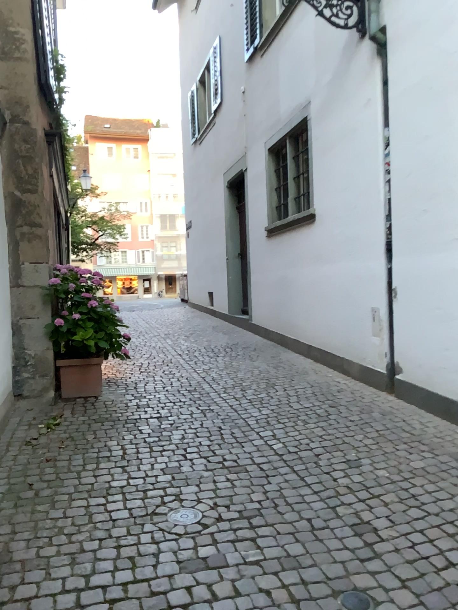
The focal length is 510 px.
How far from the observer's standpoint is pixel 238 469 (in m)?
3.28

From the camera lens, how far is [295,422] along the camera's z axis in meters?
4.15

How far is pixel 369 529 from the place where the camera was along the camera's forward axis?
2527 mm

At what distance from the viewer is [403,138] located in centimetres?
421

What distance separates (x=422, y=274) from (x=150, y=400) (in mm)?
2709

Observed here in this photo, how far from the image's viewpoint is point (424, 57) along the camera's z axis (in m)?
3.96

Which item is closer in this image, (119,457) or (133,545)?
(133,545)

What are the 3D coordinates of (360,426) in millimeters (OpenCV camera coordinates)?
(1024, 994, 3924)

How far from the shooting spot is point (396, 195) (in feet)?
14.3

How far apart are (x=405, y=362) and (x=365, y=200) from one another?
1566 millimetres

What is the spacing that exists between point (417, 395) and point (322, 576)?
251 centimetres

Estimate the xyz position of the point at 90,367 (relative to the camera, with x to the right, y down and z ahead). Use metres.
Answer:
(-1.31, 0.65, 4.81)

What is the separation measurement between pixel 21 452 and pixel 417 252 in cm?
345

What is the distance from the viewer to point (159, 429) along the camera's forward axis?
403 cm

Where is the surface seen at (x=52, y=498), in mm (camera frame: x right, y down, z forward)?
(-994, 1132, 2867)

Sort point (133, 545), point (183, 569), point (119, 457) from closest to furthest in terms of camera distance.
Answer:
1. point (183, 569)
2. point (133, 545)
3. point (119, 457)

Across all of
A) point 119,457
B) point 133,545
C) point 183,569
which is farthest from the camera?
point 119,457

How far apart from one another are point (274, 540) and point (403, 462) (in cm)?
121

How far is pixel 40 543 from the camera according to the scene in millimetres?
2410

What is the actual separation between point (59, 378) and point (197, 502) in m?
2.53

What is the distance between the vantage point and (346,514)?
2.67m

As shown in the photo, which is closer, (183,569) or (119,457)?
(183,569)
